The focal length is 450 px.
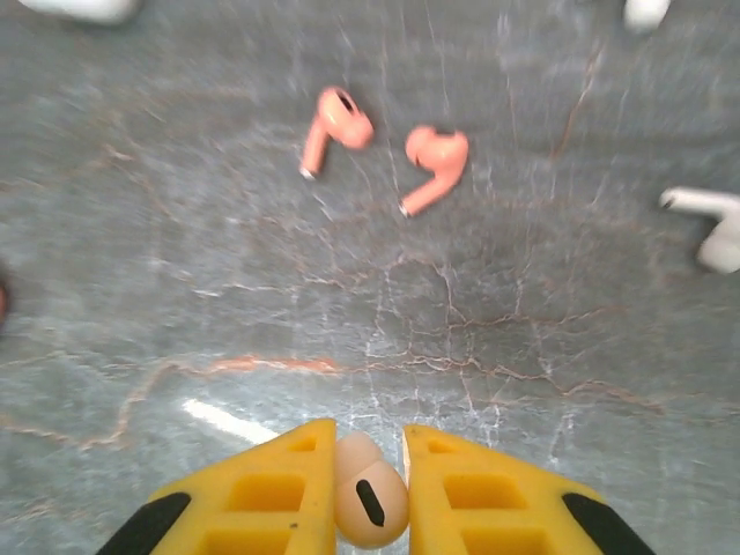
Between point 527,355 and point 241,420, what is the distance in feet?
0.368

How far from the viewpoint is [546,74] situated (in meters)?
0.156

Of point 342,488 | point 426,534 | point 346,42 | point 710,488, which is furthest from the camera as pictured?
point 346,42

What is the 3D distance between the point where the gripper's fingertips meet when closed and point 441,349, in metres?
0.073

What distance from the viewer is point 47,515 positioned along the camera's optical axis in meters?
0.197

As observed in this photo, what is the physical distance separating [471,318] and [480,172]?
0.052m

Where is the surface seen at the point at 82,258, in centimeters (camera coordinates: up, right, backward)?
(0.7, -12.7, -19.5)

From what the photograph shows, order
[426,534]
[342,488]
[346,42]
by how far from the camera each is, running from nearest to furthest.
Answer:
[426,534]
[342,488]
[346,42]

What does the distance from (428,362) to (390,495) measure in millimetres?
83

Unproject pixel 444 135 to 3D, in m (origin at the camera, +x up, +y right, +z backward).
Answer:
(0.050, 0.025, -0.163)

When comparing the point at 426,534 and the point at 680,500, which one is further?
the point at 680,500

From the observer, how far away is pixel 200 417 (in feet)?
0.597

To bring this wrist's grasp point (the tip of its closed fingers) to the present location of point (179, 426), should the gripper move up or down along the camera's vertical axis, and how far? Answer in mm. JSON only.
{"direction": "down", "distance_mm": 27}

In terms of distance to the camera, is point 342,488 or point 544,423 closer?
point 342,488

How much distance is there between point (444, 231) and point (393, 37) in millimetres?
75

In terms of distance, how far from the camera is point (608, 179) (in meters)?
0.151

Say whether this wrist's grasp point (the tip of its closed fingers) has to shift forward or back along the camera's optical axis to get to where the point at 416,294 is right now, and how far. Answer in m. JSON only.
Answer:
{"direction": "forward", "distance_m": 0.071}

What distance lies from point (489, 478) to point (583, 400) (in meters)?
0.098

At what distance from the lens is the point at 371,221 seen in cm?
16.8

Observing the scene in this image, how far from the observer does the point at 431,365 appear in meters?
0.163

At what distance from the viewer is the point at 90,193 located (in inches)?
7.66

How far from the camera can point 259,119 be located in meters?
0.178

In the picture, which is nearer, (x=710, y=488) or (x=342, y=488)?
(x=342, y=488)

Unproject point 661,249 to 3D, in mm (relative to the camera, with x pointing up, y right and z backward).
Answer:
(8, 95, -148)

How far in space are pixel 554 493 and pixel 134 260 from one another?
0.598ft

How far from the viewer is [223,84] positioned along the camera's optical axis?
182mm

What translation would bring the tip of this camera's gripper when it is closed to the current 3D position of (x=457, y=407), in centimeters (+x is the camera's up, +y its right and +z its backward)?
(-1.3, 2.9, -6.8)
